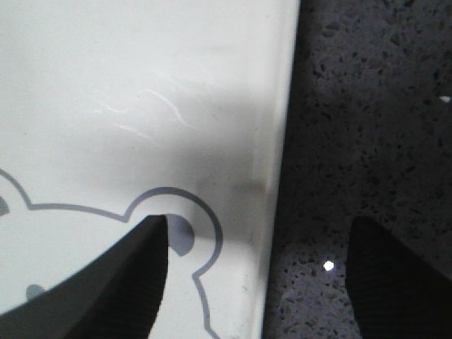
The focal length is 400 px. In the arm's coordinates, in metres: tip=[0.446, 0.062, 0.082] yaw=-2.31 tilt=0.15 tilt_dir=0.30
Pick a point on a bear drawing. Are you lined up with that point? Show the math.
Bear drawing: at (203, 231)
Going straight down, the gripper lands at: (258, 243)
Error right in the picture ≈ -0.020 m
Error up in the picture ≈ -0.006 m (measured in the arm's xy plane; from this camera angle, the point appears above the landing spot)
Picture right, in the arm's axes = (cos(yaw), sin(yaw)) = (cos(-2.31), sin(-2.31)) = (-0.674, -0.739)
Picture up, in the arm's axes = (-sin(yaw), cos(yaw)) = (0.739, -0.674)
Move = error right × picture right + error up × picture up = -0.020 × (-0.674, -0.739) + (-0.006) × (0.739, -0.674) = (0.009, 0.019) m
Goal = tip + move = (0.446, 0.062) + (0.009, 0.019) = (0.455, 0.081) m
Distance to move = √(0.009² + 0.019²) = 0.021 m
Lined up (within 0.02 m)? 0.021 ≥ 0.02, so no
